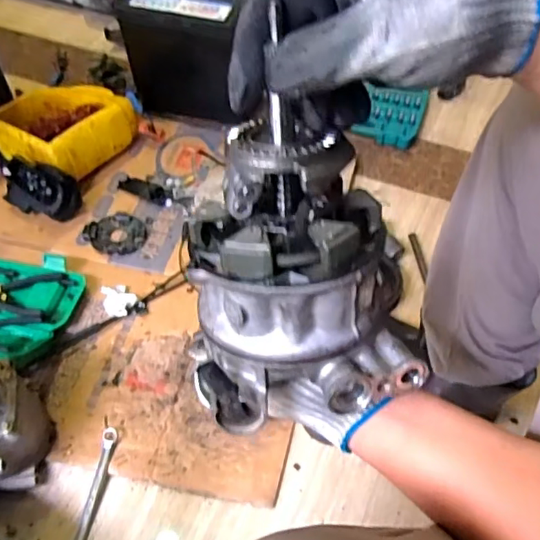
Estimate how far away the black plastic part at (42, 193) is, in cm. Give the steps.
Edge pixels: (3, 176), (82, 195)
Physical size: about 13.4 cm
Size in the image = sqrt((82 - 3)^2 + (195 - 176)^2) = 81 px
Focal length: about 550 px
Distance = focal length * physical size / size in the image = 550 * 13.4 / 81 = 91.0 cm
